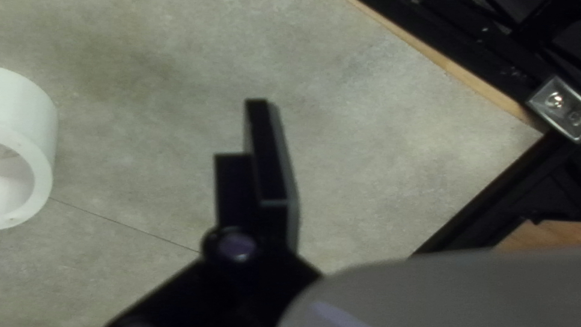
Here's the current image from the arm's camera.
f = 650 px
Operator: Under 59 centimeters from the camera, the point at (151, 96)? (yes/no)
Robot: Yes
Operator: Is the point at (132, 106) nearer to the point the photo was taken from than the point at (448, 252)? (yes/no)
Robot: Yes
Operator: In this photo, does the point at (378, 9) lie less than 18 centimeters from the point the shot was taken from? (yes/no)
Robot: No
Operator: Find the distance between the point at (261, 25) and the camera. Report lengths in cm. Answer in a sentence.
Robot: Its depth is about 28.3 centimeters.
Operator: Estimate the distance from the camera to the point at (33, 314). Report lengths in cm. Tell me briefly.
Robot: Close to 37.6 centimeters.
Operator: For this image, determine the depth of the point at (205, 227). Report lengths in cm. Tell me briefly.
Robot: 35.8 centimeters.
